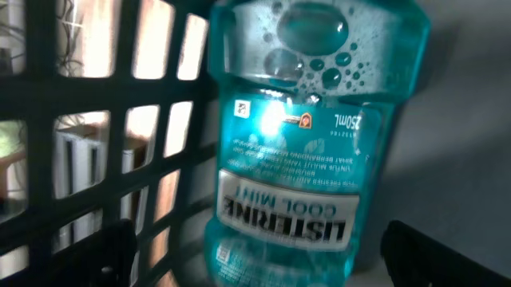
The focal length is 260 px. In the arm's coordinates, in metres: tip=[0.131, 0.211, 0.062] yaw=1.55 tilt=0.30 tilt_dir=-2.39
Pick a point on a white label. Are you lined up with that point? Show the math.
White label: pixel (297, 219)
Where the gripper would land: (260, 220)
Error right in the picture ~ 0.015 m
Error up in the picture ~ 0.002 m
Picture right, in the arm's axes = (cos(yaw), sin(yaw)) = (cos(1.55), sin(1.55)) = (0.021, 1.000)
Picture up, in the arm's axes = (-sin(yaw), cos(yaw)) = (-1.000, 0.021)
Move = error right * picture right + error up * picture up = 0.015 * (0.021, 1.000) + 0.002 * (-1.000, 0.021) = (-0.002, 0.015) m
Goal = tip + move = (0.131, 0.211) + (-0.002, 0.015) = (0.129, 0.226) m
Length of the move = sqrt((-0.002)**2 + 0.015**2) = 0.015 m
Lined up (within 0.02 m)? 0.015 < 0.02, so yes
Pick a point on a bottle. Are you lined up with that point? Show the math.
Bottle: pixel (314, 59)
Where the gripper would land: (260, 220)
Error right in the picture ~ 0.018 m
Error up in the picture ~ 0.062 m
Picture right, in the arm's axes = (cos(yaw), sin(yaw)) = (cos(1.55), sin(1.55)) = (0.021, 1.000)
Picture up, in the arm's axes = (-sin(yaw), cos(yaw)) = (-1.000, 0.021)
Move = error right * picture right + error up * picture up = 0.018 * (0.021, 1.000) + 0.062 * (-1.000, 0.021) = (-0.062, 0.019) m
Goal = tip + move = (0.131, 0.211) + (-0.062, 0.019) = (0.069, 0.230) m
Length of the move = sqrt((-0.062)**2 + 0.019**2) = 0.065 m
Lined up (within 0.02 m)? 0.065 >= 0.02, so no
